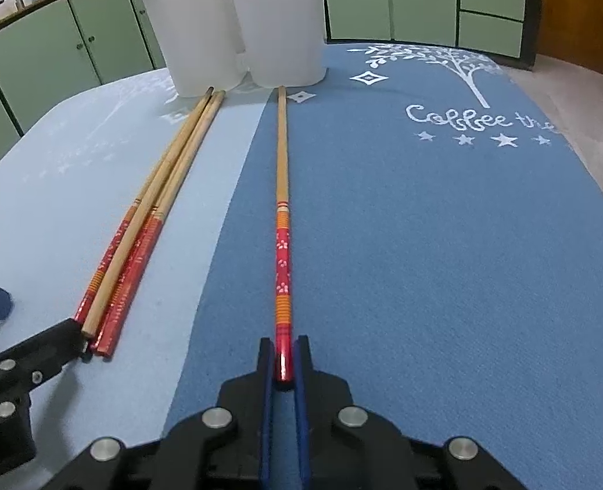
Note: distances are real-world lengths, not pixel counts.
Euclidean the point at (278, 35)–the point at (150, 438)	28 cm
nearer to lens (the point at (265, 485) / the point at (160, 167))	the point at (265, 485)
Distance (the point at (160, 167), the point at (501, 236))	19 cm
